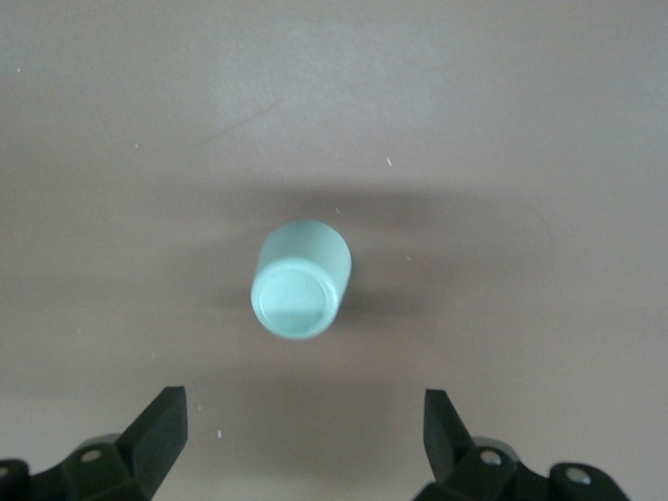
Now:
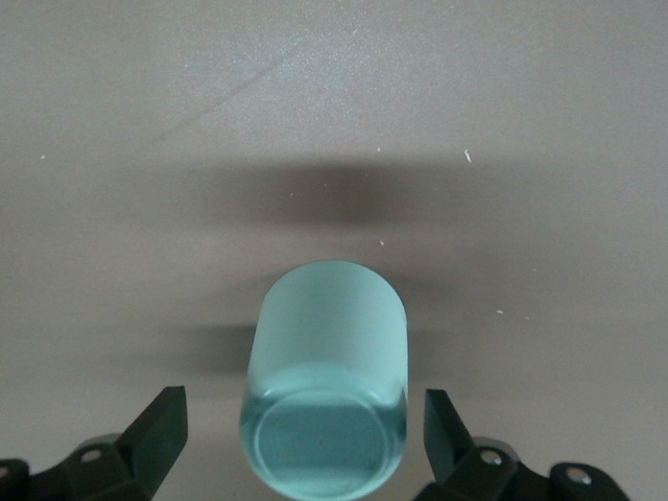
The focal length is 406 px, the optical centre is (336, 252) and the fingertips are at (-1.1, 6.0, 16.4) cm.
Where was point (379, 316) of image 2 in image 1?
[331, 248]
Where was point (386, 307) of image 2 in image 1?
[337, 246]
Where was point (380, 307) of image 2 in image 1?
[333, 244]
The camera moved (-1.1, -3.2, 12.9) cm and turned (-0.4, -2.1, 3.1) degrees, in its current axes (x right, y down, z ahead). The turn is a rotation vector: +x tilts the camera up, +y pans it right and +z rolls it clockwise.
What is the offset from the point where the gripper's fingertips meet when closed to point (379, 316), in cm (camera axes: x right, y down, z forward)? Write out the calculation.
In image 1: (331, 248)
Lens distortion: small
Without the rotation = (331, 248) rotated by (0.4, 2.1, -3.1) degrees = (346, 245)
Disparity in y = 245 - 316 = -71 px
Pixels from centre = 245 - 252 = -7 px
Depth = (focal length * move down - pixels from centre * move ahead) / disparity = (406 * (-3.2) - (-7) * 12.9) / (-71) = (-1299.2 - (-90.3)) / (-71) = -1208.9 / (-71) = 17.0 cm
Right of the camera = (x - centre x) * depth / focal length = (379 - 336) * 17.0 / 406 = 1.8 cm
Down from the camera = (y - centre y) * depth / focal length = (316 - 252) * 17.0 / 406 = 2.7 cm
From the fingertips = (right, down, depth) - fingertips = (1.8, 2.7, 17.0) - (-1.1, 6.0, 16.4) = (2.9, -3.3, 0.6) cm
Between the fingers? no
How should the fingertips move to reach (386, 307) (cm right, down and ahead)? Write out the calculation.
In image 1: (337, 246)
Lens distortion: small
Without the rotation = (337, 246) rotated by (0.4, 2.1, -3.1) degrees = (351, 243)
Disparity in y = 243 - 307 = -64 px
Pixels from centre = 243 - 252 = -9 px
Depth = (focal length * move down - pixels from centre * move ahead) / disparity = (406 * (-3.2) - (-9) * 12.9) / (-64) = (-1299.2 - (-116.1)) / (-64) = -1183.1 / (-64) = 18.5 cm
Right of the camera = (x - centre x) * depth / focal length = (386 - 336) * 18.5 / 406 = 2.3 cm
Down from the camera = (y - centre y) * depth / focal length = (307 - 252) * 18.5 / 406 = 2.5 cm
From the fingertips = (right, down, depth) - fingertips = (2.3, 2.5, 18.5) - (-1.1, 6.0, 16.4) = (3.4, -3.5, 2.1) cm
Between the fingers? no
